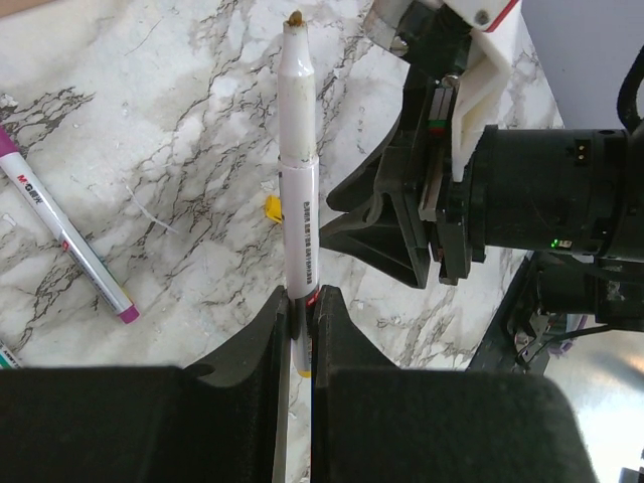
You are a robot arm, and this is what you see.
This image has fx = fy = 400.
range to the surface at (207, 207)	25.1 centimetres.
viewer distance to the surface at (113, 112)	22.1 centimetres.
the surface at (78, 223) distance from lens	20.8 centimetres.
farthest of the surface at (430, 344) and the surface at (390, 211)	The surface at (430, 344).
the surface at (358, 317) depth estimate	32.1 centimetres.
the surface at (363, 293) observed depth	32.6 centimetres.
